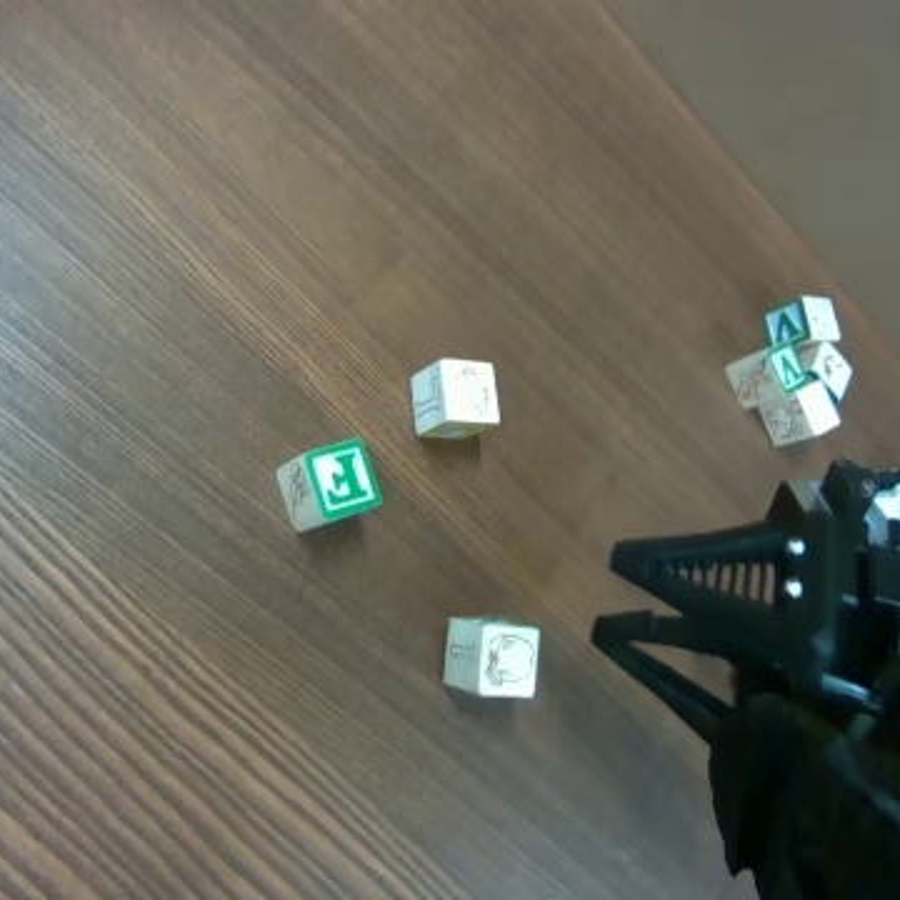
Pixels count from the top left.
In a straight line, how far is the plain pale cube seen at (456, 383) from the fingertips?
291 mm
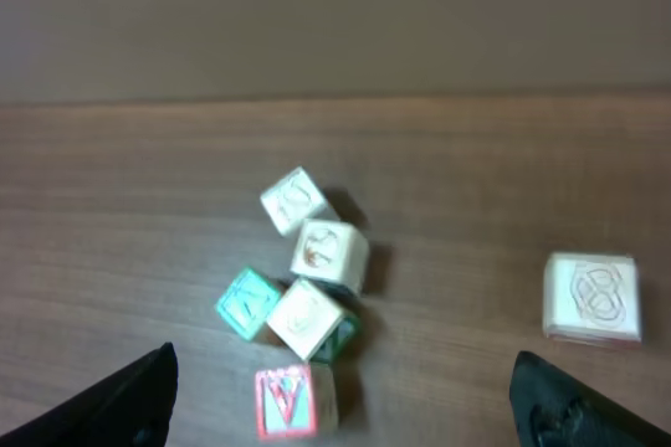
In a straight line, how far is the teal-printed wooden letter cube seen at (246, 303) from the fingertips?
124 mm
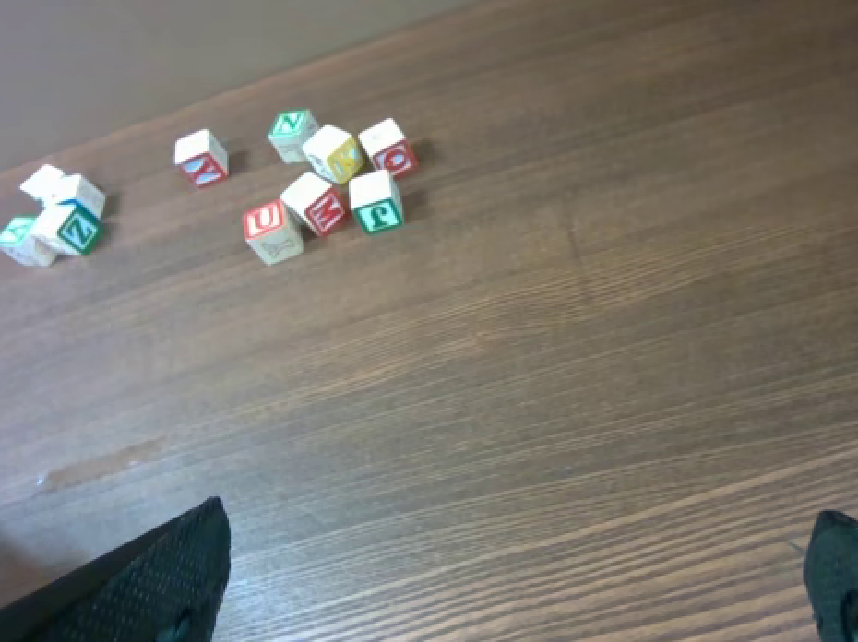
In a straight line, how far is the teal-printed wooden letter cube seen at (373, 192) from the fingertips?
368 mm
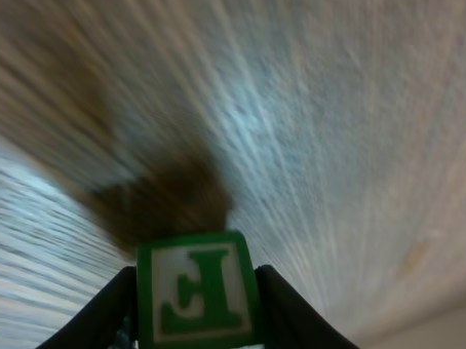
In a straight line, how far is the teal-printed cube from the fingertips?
14 mm
